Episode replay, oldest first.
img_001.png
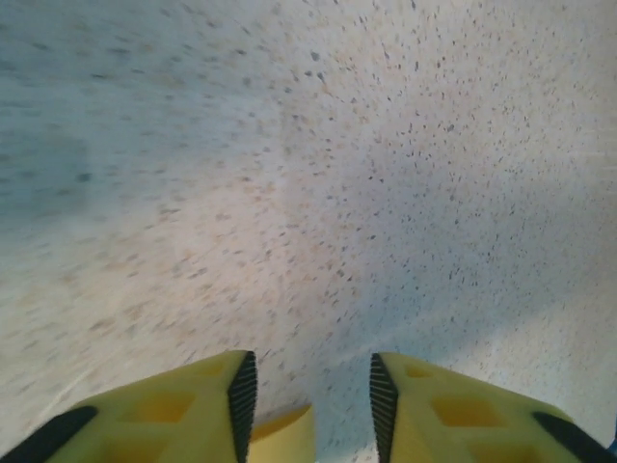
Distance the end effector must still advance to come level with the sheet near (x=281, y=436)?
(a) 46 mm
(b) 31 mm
a
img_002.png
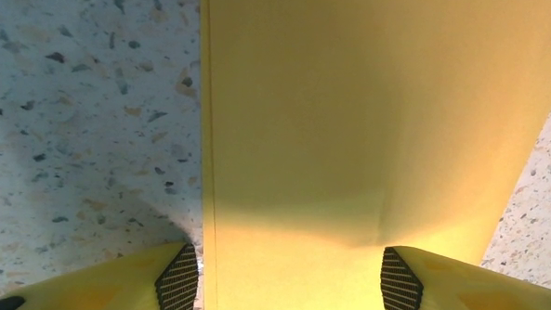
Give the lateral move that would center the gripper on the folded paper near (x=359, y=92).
16 mm right
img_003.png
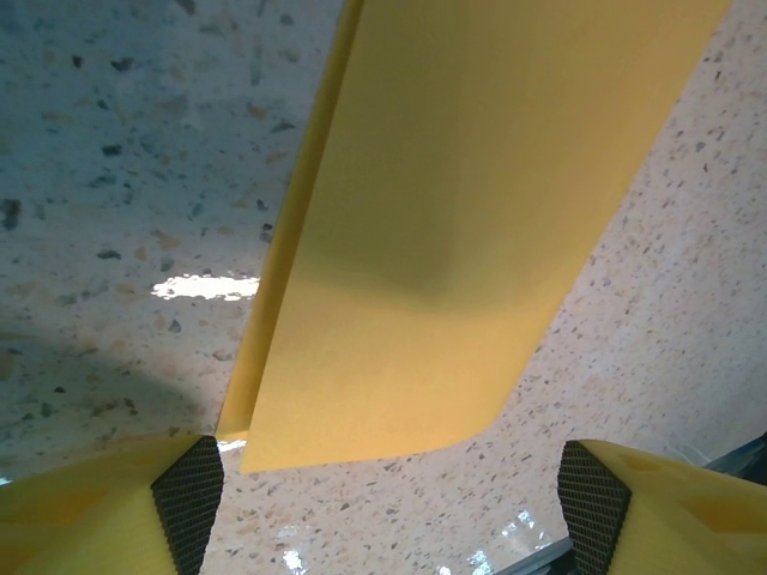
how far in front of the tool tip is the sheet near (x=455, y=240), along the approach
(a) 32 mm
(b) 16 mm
a
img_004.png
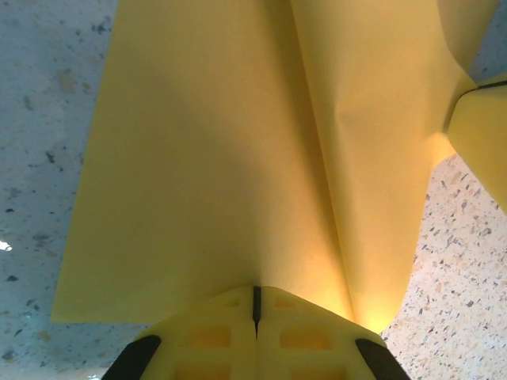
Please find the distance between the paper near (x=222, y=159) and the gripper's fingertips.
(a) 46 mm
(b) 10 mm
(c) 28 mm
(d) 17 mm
a
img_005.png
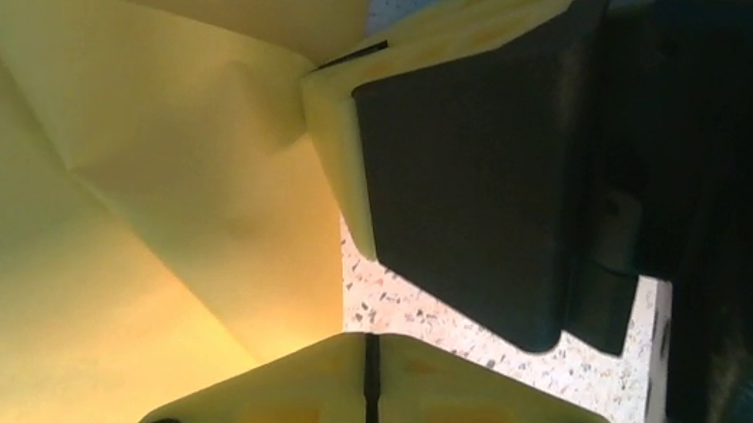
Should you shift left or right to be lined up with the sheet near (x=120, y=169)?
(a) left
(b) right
a
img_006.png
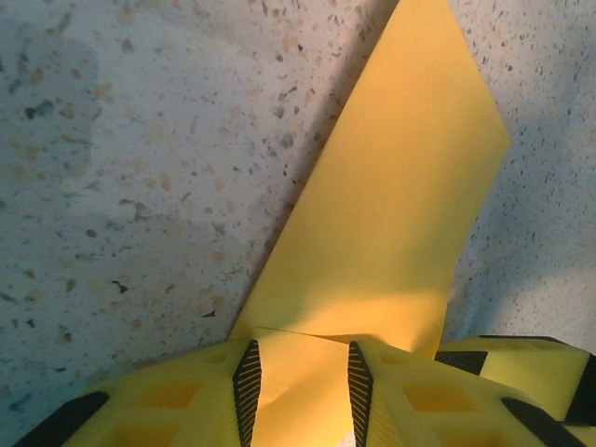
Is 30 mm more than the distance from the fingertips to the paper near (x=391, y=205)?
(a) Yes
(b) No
b
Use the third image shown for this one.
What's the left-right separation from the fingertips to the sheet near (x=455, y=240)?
15 mm right
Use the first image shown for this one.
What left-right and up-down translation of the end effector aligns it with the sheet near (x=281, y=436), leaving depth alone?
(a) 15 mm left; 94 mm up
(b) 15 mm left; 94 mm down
b
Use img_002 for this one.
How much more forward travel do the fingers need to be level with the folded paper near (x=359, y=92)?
12 mm
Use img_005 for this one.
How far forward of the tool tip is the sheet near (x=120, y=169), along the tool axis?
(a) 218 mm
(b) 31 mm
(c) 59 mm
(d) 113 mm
b
